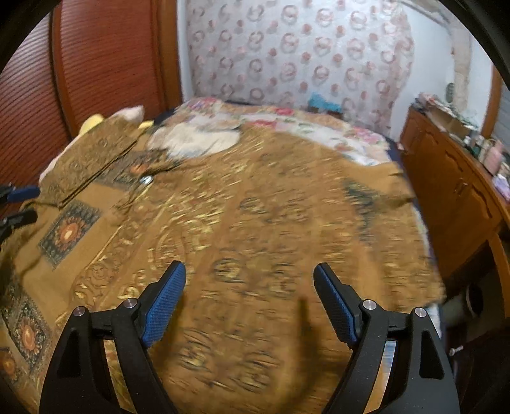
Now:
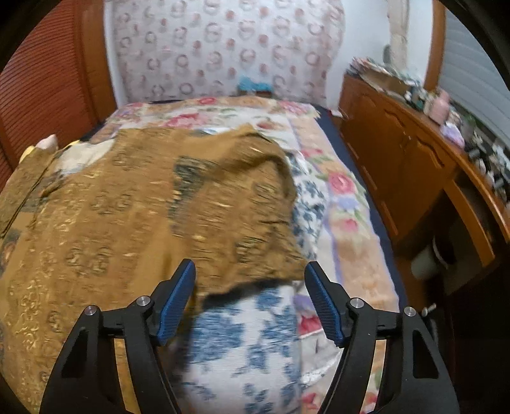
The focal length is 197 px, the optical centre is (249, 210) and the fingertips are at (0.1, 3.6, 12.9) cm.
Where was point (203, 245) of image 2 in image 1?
[396, 272]
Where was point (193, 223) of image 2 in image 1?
[382, 251]
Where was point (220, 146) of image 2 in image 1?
[382, 181]
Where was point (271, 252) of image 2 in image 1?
[432, 282]
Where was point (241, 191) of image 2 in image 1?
[402, 226]
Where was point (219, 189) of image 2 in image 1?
[386, 221]
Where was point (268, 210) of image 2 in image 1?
[422, 247]
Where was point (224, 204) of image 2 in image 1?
[396, 237]
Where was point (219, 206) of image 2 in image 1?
[393, 238]
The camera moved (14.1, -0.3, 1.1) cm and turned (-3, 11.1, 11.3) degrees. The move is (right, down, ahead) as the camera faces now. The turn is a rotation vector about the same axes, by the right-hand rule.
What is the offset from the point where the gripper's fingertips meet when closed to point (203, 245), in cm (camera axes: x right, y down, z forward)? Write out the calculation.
Same point in image 1: (396, 272)
Lens distortion: too large to triangulate
Depth: about 13.9 cm
Right of the camera: about -3.4 cm
Down from the camera: about 2.5 cm
Offset = (right, down, depth) - fingertips = (-3.4, 2.5, 13.9) - (0.1, 3.6, 12.9) = (-3.5, -1.1, 1.0) cm
Between the fingers? maybe
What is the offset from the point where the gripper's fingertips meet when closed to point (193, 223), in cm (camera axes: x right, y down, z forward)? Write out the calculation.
Same point in image 1: (382, 251)
Lens distortion: too large to triangulate
Depth: about 15.7 cm
Right of the camera = (x - centre x) * depth / focal length = (193 - 249) * 15.7 / 197 = -4.5 cm
Down from the camera = (y - centre y) * depth / focal length = (223 - 210) * 15.7 / 197 = 1.0 cm
Offset = (right, down, depth) - fingertips = (-4.5, 1.0, 15.7) - (0.1, 3.6, 12.9) = (-4.6, -2.6, 2.8) cm
Between the fingers? no
